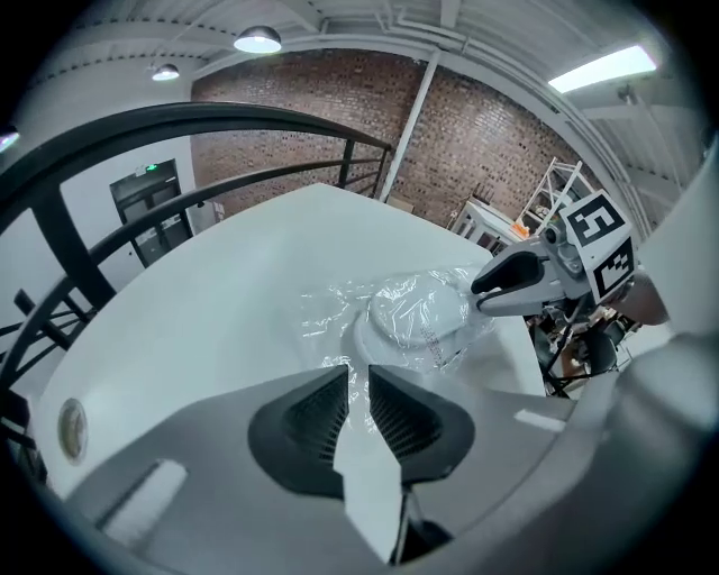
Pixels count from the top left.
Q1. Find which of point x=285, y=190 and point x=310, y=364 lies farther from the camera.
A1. Point x=285, y=190

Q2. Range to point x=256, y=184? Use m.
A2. 2.96 metres

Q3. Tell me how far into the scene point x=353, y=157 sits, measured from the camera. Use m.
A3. 2.24 metres

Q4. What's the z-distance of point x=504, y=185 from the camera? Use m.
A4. 1.74 metres

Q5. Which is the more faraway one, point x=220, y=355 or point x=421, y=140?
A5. Point x=421, y=140

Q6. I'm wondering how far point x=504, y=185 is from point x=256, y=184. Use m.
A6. 4.41 metres

